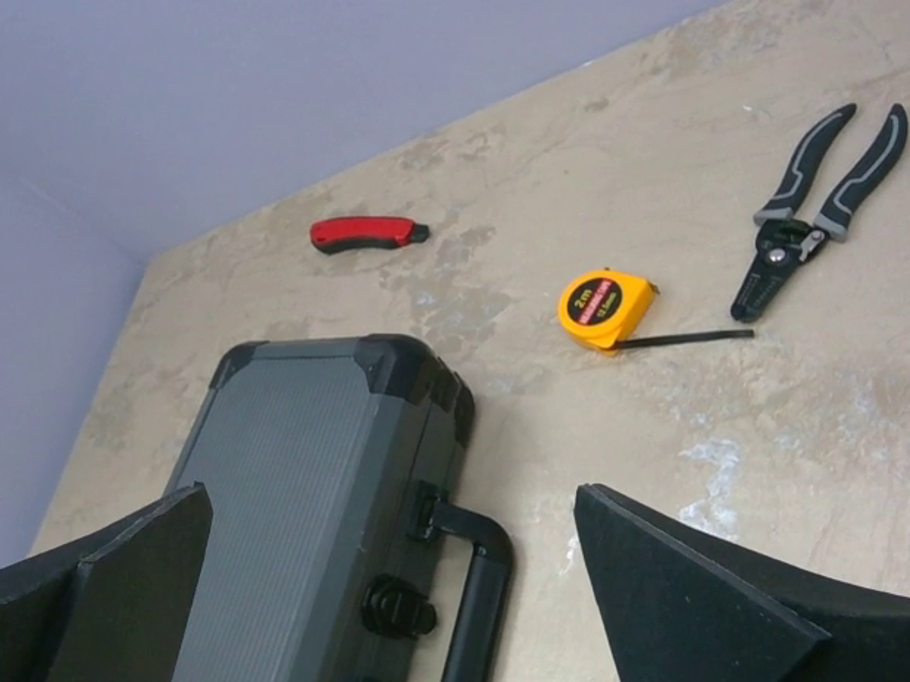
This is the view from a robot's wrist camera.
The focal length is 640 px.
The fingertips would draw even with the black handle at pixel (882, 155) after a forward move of 28.1 cm.
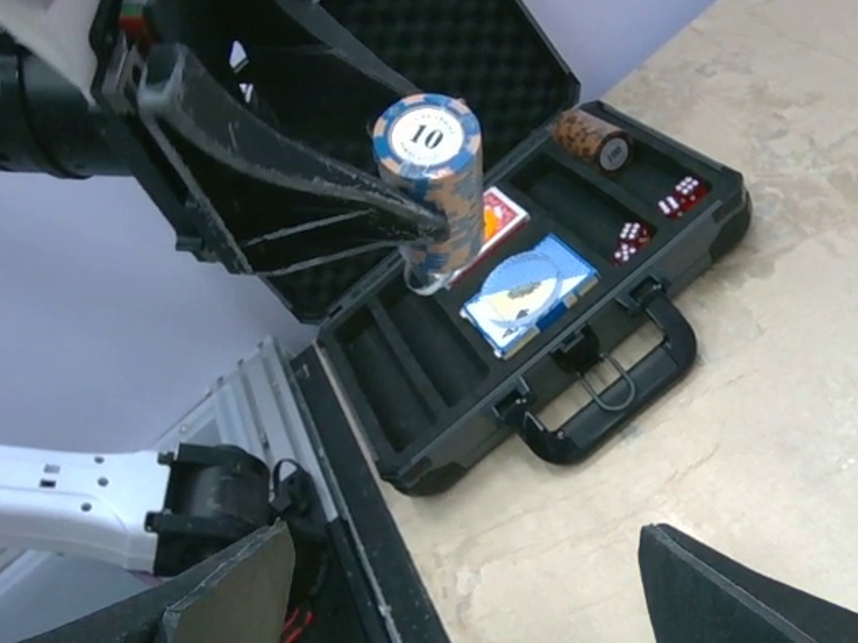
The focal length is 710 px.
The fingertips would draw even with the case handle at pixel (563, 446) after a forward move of 23.5 cm.
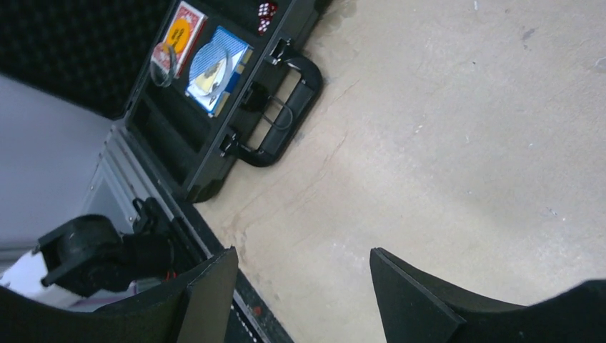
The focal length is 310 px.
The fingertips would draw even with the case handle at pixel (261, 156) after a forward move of 20.1 cm.
